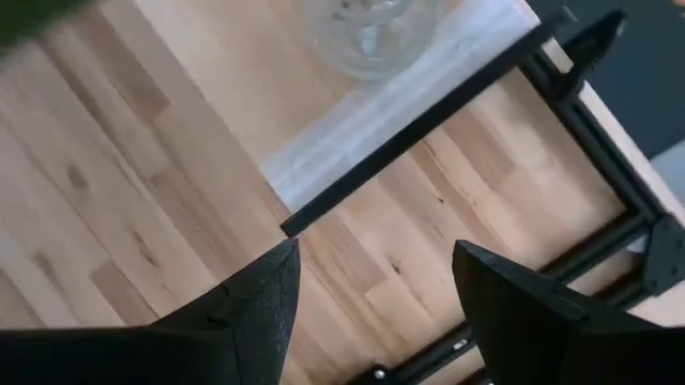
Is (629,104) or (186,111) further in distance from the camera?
(186,111)

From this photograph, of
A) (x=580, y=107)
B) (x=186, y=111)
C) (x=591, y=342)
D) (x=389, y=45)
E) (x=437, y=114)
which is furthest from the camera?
(x=186, y=111)

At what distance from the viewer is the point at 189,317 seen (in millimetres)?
61

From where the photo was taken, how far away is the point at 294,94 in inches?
9.13

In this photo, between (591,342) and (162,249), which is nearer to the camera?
(591,342)

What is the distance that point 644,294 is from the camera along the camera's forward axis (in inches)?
13.20

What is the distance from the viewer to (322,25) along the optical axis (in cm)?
22.6

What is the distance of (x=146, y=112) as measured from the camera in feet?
1.309

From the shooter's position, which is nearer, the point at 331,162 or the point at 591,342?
the point at 591,342

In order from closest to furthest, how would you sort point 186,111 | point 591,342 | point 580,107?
point 591,342, point 580,107, point 186,111

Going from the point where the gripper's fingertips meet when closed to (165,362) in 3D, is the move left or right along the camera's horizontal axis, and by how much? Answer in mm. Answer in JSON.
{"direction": "left", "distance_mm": 32}

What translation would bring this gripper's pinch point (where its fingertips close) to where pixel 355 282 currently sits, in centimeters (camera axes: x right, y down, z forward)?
(-0.3, 8.2, 27.9)

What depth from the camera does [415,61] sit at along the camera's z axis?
0.726 feet

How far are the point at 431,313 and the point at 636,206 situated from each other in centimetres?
22.8

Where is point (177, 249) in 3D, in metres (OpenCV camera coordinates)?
(-0.204, 0.067, 0.408)

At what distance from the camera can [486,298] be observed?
0.085m

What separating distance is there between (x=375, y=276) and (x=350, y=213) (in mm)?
75

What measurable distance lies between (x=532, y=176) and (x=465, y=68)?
193 millimetres

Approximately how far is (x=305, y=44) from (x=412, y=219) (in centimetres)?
21.8

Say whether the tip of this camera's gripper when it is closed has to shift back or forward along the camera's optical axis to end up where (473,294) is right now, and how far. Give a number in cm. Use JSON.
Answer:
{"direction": "back", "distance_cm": 1.8}

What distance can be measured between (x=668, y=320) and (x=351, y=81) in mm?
399

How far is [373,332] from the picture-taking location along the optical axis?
390 mm

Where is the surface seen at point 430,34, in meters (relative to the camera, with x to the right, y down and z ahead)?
(0.052, -0.100, 0.219)

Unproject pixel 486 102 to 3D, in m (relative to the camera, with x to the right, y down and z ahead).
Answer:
(0.142, -0.094, 0.358)

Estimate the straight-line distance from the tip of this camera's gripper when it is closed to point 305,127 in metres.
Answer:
0.144

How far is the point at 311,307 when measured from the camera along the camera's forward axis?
0.396 m

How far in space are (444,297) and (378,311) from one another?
7.5cm
